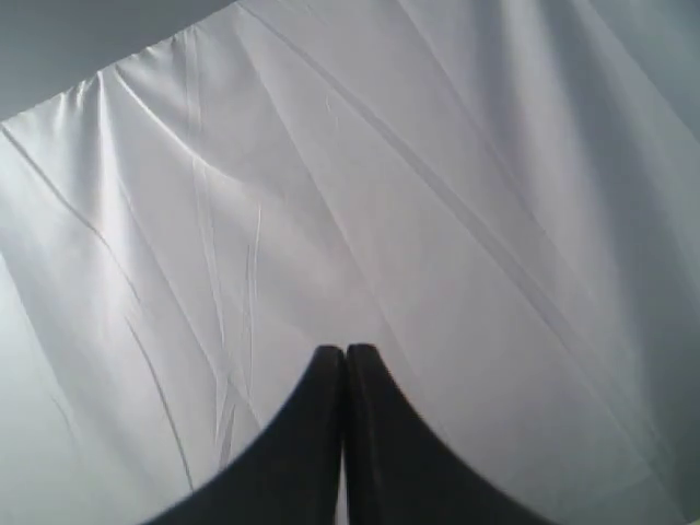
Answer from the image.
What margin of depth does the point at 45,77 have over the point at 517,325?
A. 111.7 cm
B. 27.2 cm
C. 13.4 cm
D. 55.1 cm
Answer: C. 13.4 cm
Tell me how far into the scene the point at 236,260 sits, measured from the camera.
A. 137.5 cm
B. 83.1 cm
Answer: B. 83.1 cm
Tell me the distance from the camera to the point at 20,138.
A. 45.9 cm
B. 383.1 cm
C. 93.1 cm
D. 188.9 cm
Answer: C. 93.1 cm
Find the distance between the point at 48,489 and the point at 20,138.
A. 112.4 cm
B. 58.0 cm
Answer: B. 58.0 cm
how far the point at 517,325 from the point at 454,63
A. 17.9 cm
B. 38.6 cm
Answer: B. 38.6 cm
